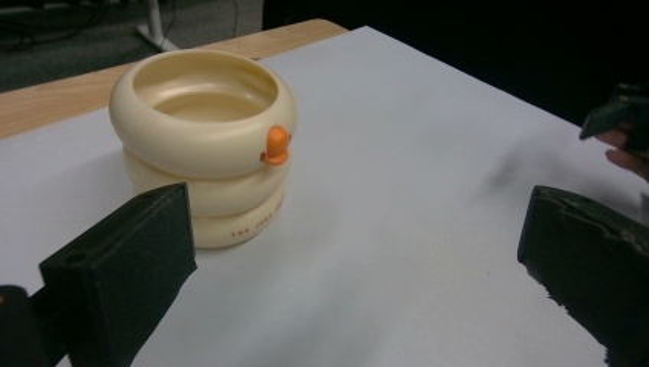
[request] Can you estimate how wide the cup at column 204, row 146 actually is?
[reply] 10.4 centimetres
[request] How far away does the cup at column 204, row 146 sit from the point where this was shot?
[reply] 16.2 centimetres
